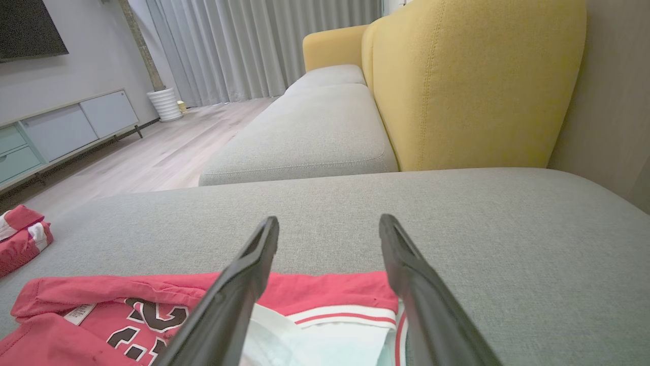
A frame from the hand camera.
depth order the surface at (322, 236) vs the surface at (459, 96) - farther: surface at (459, 96)
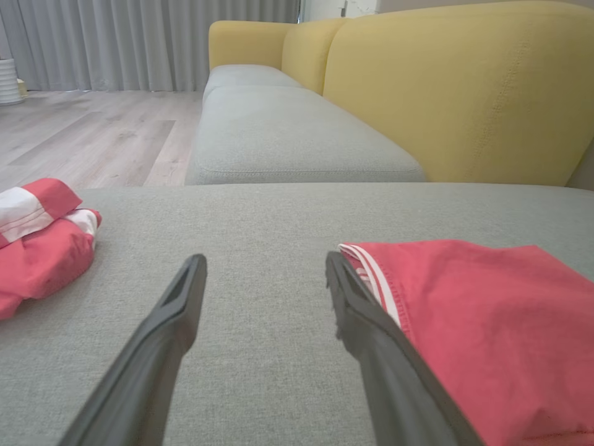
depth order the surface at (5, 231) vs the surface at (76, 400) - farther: surface at (5, 231)
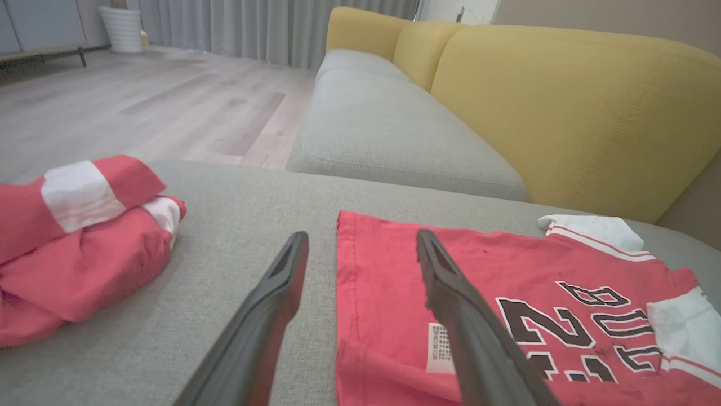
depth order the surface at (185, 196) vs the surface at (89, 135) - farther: surface at (89, 135)
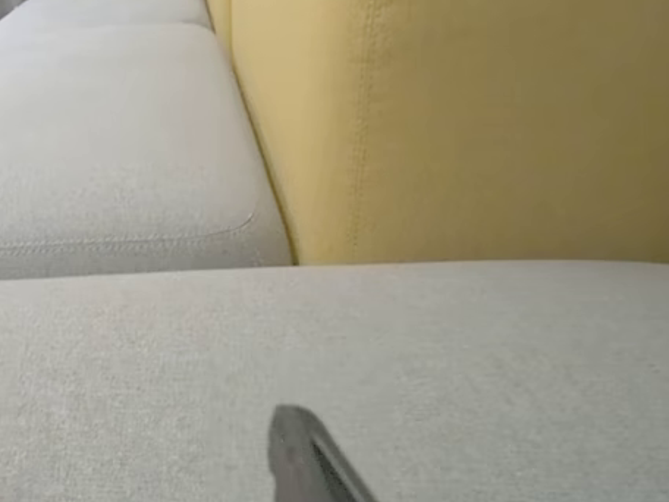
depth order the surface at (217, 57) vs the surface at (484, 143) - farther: surface at (217, 57)
